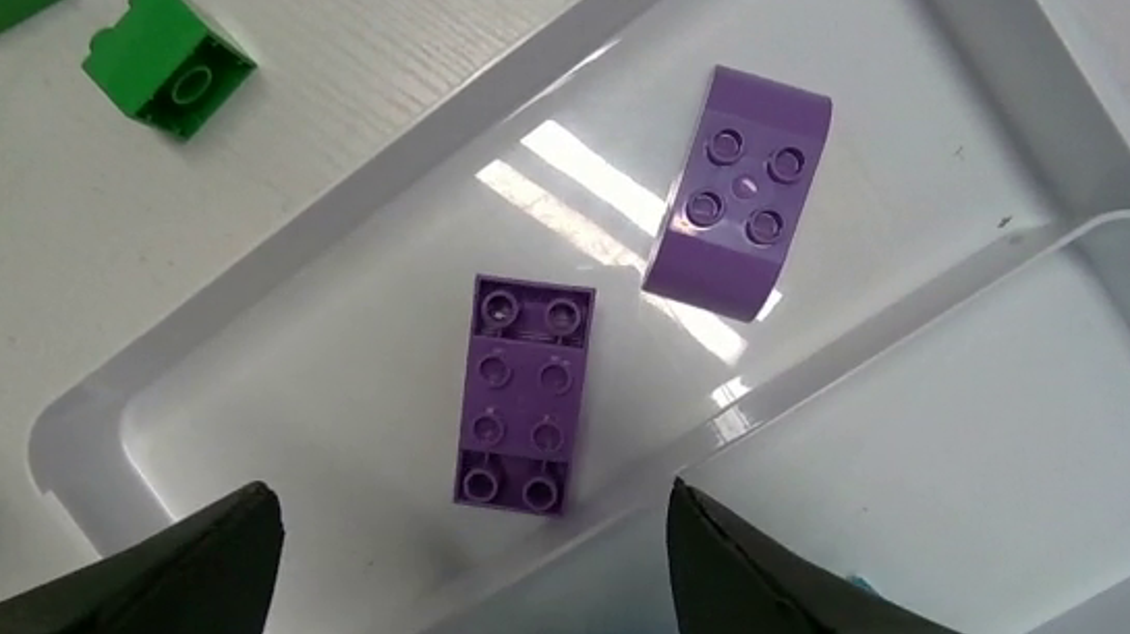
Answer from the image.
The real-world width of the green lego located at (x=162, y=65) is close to 1.3in.
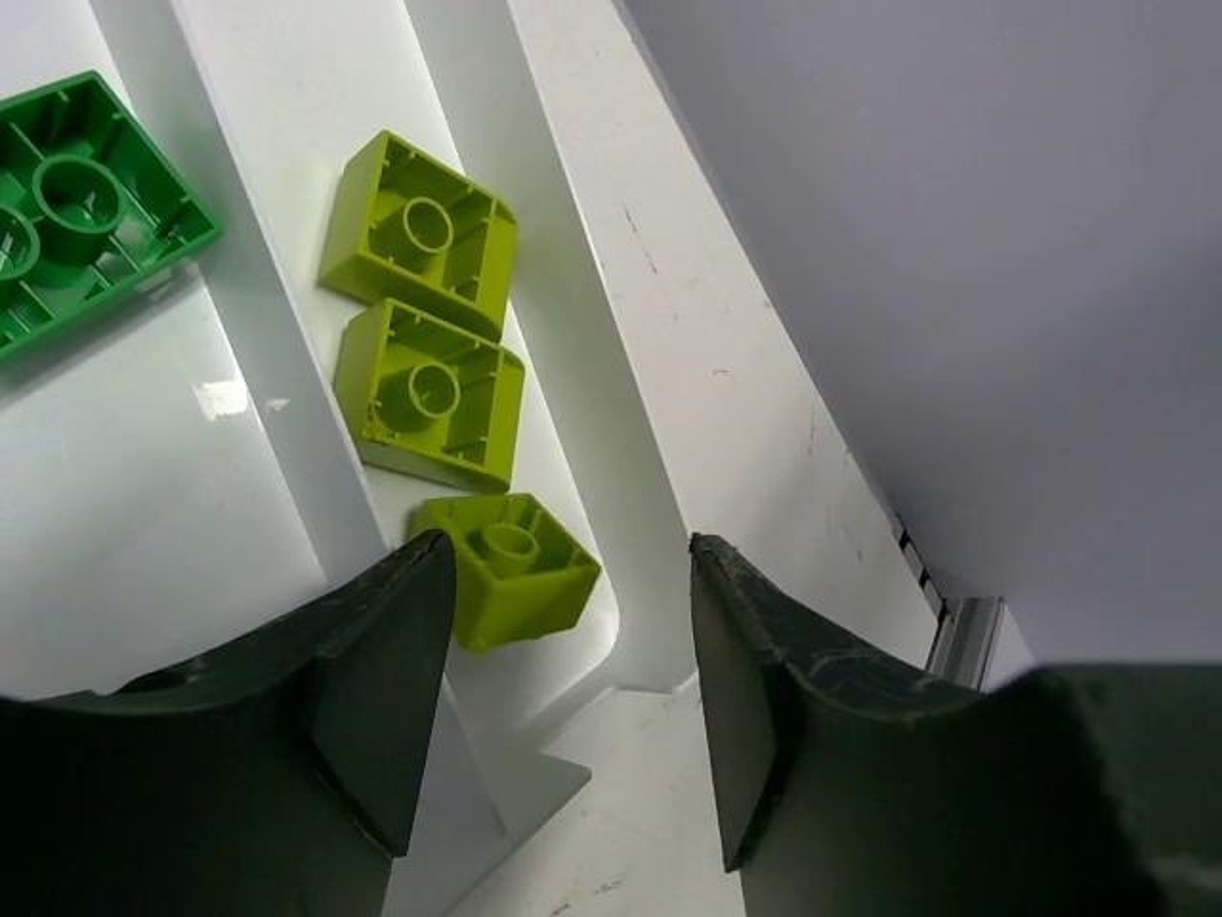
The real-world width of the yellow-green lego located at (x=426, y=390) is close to 1.7in.
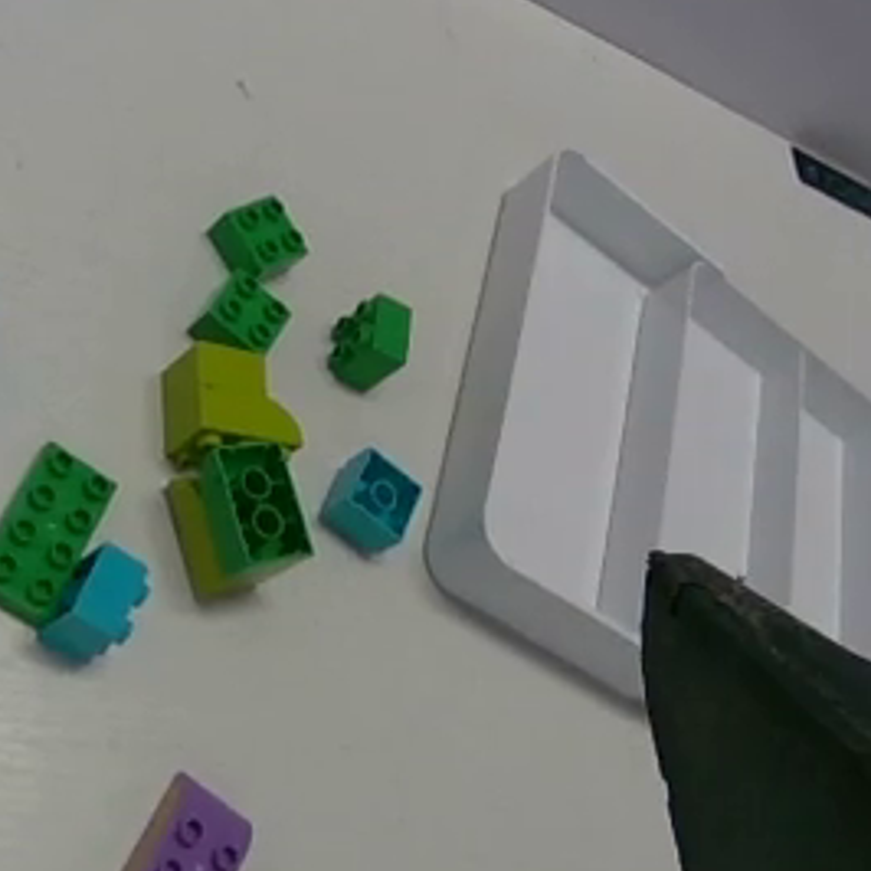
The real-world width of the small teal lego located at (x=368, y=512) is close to 1.5in.
